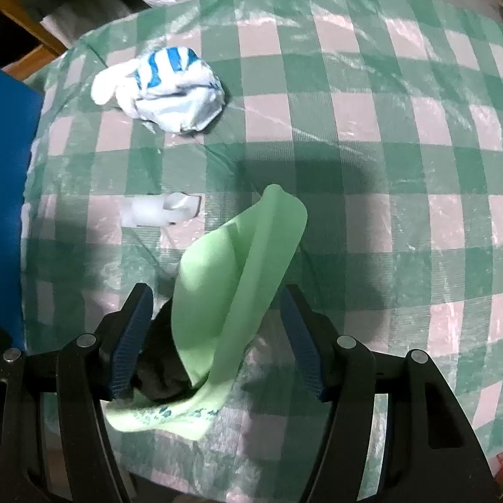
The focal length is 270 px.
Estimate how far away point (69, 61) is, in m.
0.20
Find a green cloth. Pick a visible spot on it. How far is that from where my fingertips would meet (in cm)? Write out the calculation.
Where the fingertips would meet: pixel (217, 296), depth ≈ 12.9 cm
Green cloth: pixel (232, 271), depth ≈ 13.6 cm
Forward = object depth - fingertip depth = 13.6 - 12.9 = 0.7 cm
Right of the fingertips ≈ 0.8 cm
Down from the fingertips ≈ -1.1 cm
Distance = √(forward² + right² + down²) = √(0.7² + 0.8² + (-1.1)²) = 1.5 cm
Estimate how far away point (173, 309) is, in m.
0.13
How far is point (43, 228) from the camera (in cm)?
18.1
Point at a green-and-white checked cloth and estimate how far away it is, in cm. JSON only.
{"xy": [414, 122], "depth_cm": 13.2}
